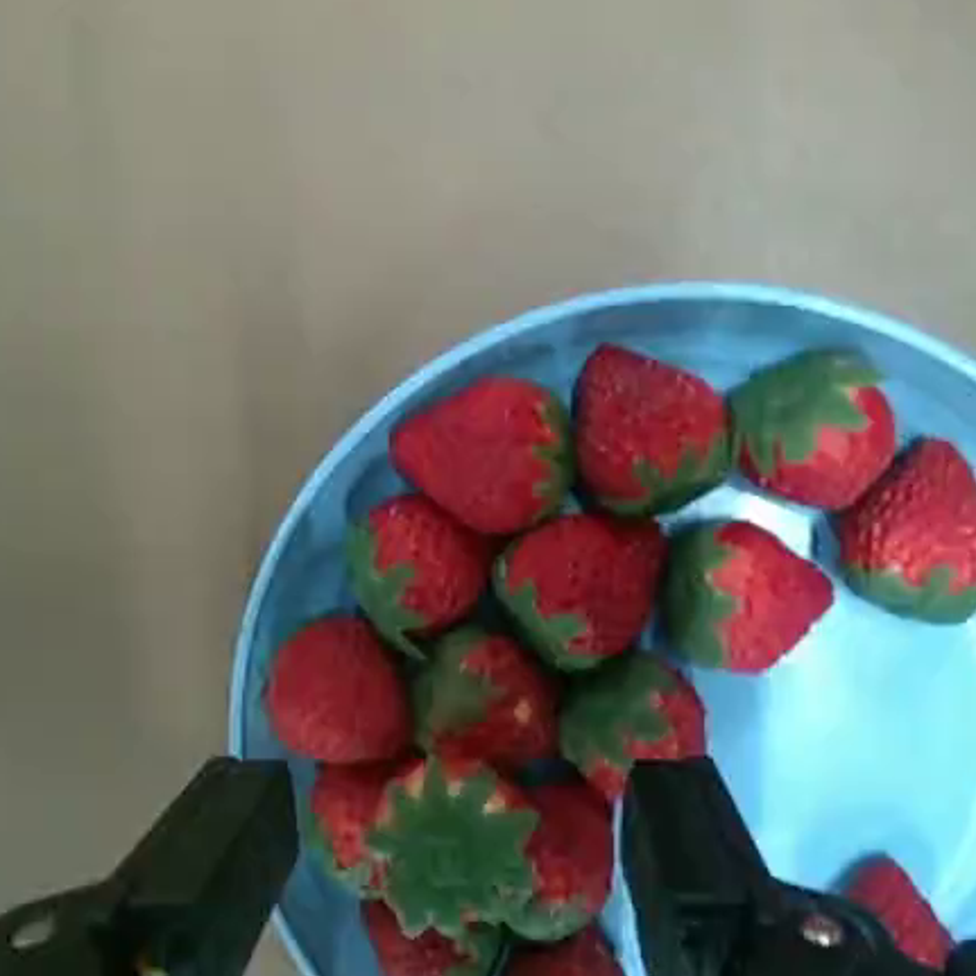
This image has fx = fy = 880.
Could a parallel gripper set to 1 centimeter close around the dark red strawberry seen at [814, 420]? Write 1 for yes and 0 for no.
0
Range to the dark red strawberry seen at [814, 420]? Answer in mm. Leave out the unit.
162
